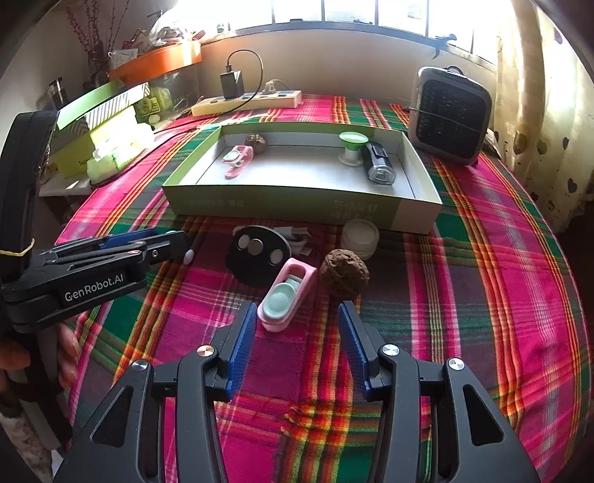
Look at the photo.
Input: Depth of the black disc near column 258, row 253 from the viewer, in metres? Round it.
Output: 0.15 metres
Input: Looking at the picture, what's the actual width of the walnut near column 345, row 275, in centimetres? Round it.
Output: 3 centimetres
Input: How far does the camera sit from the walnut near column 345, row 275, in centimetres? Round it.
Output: 13 centimetres
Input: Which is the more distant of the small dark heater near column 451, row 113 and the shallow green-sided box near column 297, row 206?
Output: The small dark heater
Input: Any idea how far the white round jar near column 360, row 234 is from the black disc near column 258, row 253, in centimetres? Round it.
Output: 7 centimetres
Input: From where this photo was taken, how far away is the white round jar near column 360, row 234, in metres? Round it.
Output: 0.16 metres
